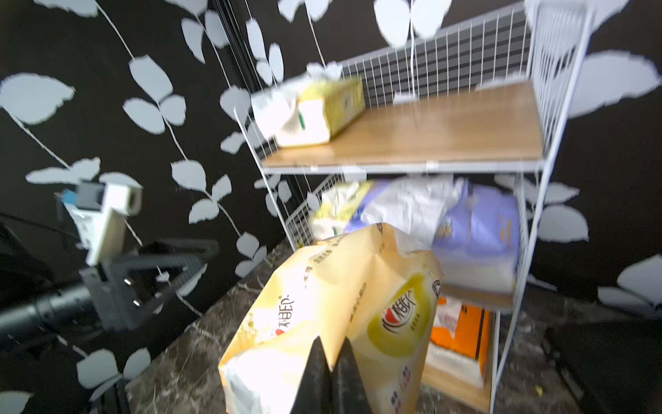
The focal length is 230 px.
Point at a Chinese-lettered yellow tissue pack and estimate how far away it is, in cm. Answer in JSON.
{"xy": [322, 305], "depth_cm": 10.1}
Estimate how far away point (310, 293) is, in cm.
10.9
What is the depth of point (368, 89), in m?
0.52
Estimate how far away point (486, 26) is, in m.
0.35
